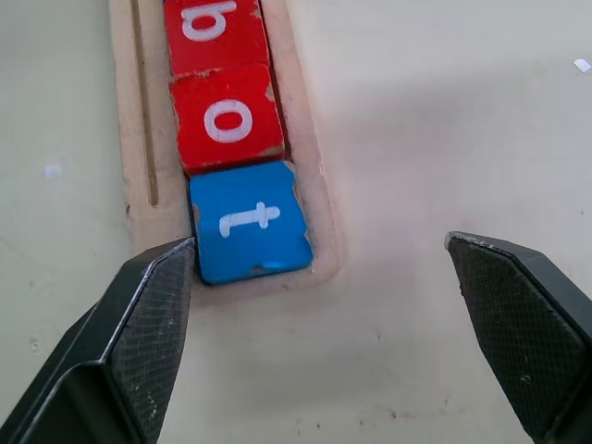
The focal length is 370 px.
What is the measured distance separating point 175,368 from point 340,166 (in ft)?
0.234

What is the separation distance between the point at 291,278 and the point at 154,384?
1.81 inches

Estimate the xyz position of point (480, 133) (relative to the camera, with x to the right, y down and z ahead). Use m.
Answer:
(0.060, -0.028, 0.114)

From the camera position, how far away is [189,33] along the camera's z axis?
11.2 cm

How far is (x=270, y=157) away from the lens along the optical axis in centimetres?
10.4

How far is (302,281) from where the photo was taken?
0.103m

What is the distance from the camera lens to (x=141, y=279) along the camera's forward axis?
68 mm

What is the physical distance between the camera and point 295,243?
0.101 metres

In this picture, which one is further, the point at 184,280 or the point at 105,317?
the point at 184,280

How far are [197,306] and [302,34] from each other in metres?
0.094

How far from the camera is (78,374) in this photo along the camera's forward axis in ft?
0.176

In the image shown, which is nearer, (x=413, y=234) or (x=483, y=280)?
(x=483, y=280)

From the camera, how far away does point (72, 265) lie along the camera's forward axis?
0.349ft

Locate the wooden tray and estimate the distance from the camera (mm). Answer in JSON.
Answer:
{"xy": [304, 166], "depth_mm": 108}

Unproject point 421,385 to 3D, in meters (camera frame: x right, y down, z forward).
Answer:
(0.035, 0.044, 0.097)

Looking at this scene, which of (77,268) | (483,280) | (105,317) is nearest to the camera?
(105,317)

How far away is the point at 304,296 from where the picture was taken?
0.103 meters
